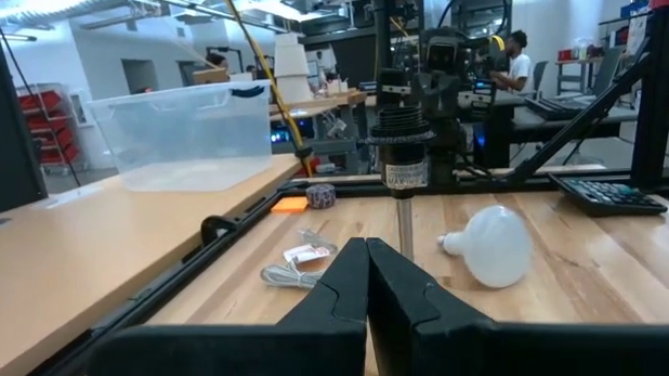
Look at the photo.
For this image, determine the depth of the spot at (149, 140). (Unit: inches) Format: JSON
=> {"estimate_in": 34.6}
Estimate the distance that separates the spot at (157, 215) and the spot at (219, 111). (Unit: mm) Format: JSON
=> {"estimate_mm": 291}
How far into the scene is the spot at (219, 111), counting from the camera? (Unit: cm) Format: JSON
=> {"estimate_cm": 82.7}
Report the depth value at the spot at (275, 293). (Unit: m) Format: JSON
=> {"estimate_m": 0.396}
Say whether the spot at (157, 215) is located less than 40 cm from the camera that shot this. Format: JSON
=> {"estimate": false}
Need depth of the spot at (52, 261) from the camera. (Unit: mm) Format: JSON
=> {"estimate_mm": 513}
